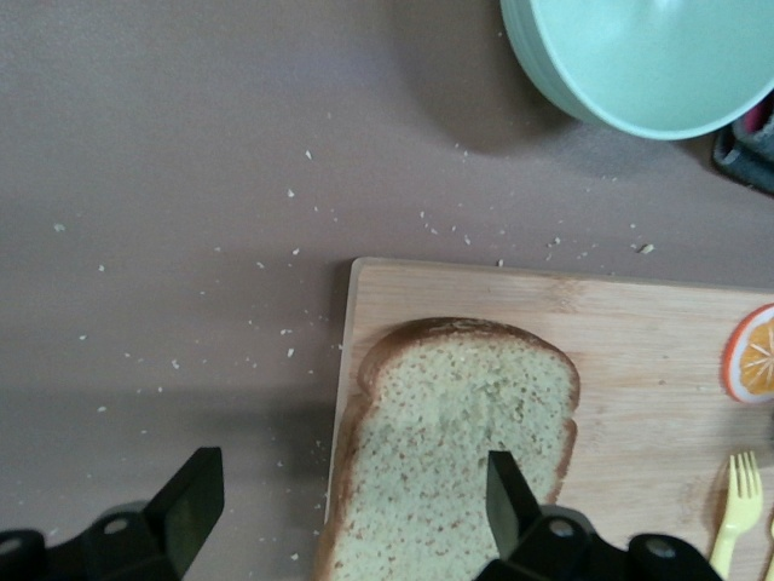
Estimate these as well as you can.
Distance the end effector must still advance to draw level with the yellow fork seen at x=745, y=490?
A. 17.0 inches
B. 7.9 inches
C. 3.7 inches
C

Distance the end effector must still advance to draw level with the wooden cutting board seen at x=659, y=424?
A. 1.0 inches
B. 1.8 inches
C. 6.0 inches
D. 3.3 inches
D

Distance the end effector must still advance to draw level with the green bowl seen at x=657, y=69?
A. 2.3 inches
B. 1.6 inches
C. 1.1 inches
B

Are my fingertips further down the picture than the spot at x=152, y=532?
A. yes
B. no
B

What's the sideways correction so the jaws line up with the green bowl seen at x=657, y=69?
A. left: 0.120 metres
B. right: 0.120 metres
B

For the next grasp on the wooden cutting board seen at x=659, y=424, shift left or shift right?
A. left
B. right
B

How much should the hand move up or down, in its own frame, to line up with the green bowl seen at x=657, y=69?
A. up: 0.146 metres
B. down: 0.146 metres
A

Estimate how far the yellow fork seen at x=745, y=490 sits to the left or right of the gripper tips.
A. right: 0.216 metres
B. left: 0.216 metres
A

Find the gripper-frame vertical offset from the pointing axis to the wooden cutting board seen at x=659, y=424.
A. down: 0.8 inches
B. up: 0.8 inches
A

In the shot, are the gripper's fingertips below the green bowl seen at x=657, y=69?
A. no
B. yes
B

